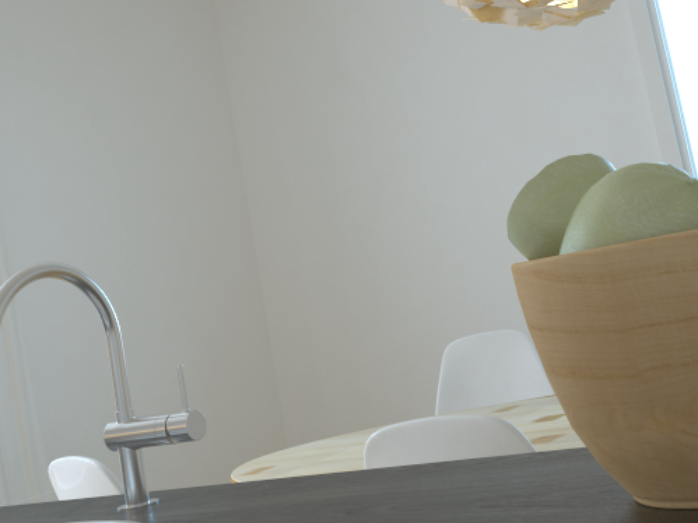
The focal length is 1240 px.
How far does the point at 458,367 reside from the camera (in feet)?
12.8

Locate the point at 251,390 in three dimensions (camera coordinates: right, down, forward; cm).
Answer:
(-40, 52, 524)

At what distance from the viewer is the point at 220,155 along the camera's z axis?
5.30 m

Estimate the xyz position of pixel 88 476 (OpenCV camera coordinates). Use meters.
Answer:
(-0.46, 0.37, 2.28)

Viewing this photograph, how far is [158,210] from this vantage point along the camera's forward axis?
16.2 feet

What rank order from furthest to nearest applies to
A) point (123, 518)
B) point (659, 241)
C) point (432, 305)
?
point (432, 305) → point (123, 518) → point (659, 241)

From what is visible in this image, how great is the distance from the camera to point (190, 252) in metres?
5.06

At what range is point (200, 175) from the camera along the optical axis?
518cm

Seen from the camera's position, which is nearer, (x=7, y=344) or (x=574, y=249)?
(x=574, y=249)

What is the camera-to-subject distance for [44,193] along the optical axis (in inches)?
176

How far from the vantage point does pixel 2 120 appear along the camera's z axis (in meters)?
4.35

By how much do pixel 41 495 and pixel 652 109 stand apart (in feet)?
7.94

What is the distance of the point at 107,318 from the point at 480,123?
376 cm

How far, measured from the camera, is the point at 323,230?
17.0 feet

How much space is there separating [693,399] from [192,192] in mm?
4577

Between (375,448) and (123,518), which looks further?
(375,448)

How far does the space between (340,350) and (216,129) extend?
1.07 m

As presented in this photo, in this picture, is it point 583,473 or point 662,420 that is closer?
point 662,420

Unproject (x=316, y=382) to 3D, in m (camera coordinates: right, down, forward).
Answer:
(-0.13, 0.49, 5.27)

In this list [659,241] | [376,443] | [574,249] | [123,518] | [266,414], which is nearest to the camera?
[659,241]

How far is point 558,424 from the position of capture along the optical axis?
9.26 feet

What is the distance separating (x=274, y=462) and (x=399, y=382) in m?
1.93

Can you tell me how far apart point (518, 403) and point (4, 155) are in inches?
80.5
